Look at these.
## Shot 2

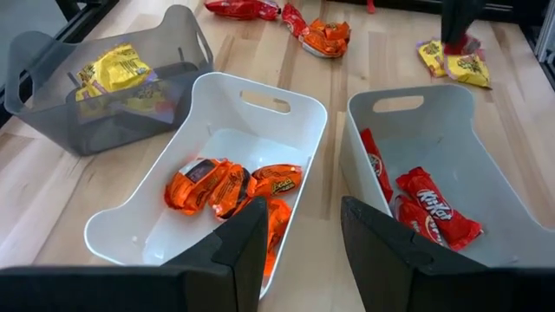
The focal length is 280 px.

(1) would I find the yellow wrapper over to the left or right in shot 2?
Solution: right
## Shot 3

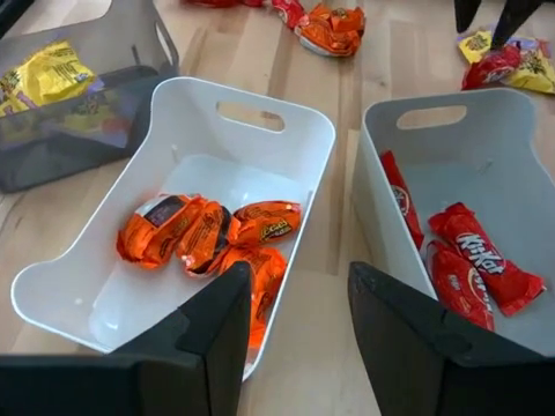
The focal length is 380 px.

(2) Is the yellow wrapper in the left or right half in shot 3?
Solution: left
